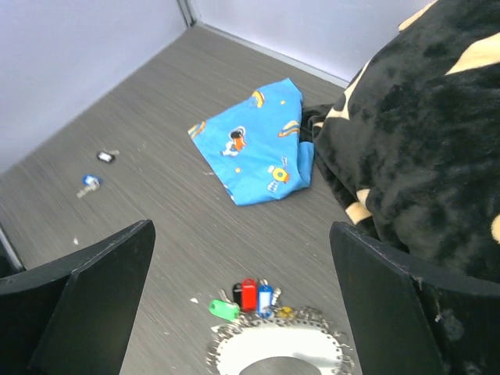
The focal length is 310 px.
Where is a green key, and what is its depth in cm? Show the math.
Position in the image: (226, 310)
Edge pixels: (210, 307), (239, 313)
Apparent size = √((239 − 210)² + (313 − 307)²) = 30 px
True size ≈ 4.7 cm
Depth = focal length × true size / apparent size = 310 × 4.7 / 30 = 48.6 cm
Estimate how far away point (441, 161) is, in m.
0.309
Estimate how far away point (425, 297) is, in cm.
7.3
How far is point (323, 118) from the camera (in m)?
0.569
